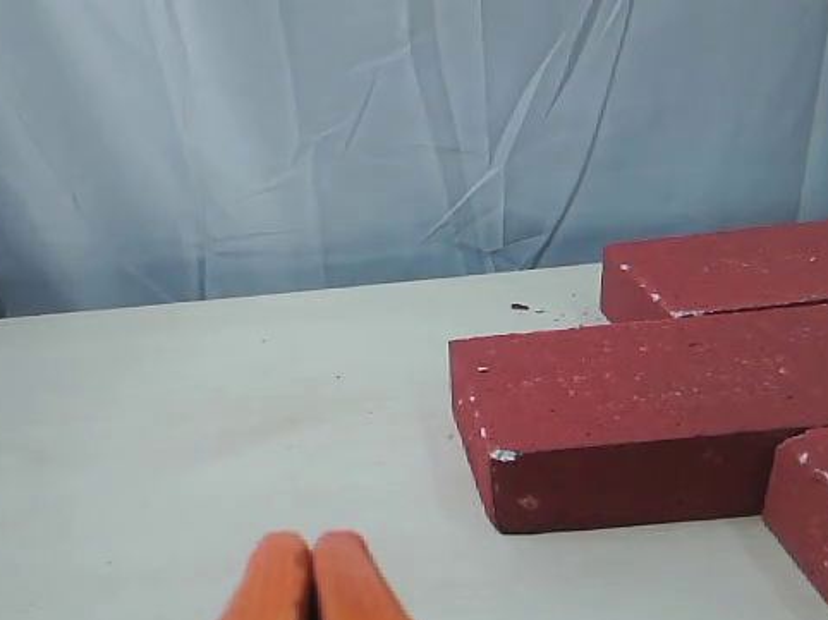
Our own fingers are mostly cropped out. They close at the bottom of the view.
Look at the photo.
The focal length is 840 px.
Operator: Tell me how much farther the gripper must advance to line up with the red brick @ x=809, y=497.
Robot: 0.213 m
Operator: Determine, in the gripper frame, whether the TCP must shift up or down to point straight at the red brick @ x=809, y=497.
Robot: down
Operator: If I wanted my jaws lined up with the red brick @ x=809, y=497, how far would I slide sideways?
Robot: 0.209 m right
